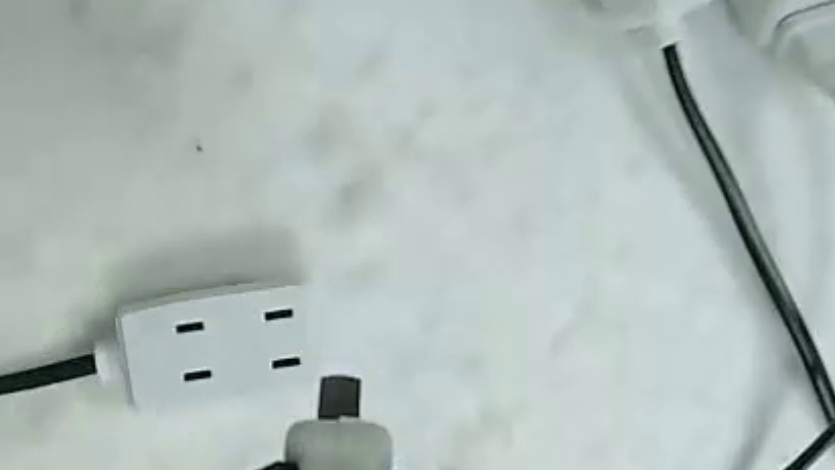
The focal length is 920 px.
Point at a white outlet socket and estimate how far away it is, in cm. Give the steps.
Location: (209, 347)
Opposite edges: (122, 361), (307, 326)
Apparent span = √((307 − 122)² + (361 − 326)²) = 188 px
True span ≈ 5.0 cm
Depth = focal length × true span / apparent span = 920 × 5.0 / 188 = 24.5 cm
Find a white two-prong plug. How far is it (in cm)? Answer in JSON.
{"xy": [341, 446], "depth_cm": 13.3}
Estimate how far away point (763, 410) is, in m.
0.276
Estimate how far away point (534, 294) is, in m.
0.264
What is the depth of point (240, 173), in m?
0.252
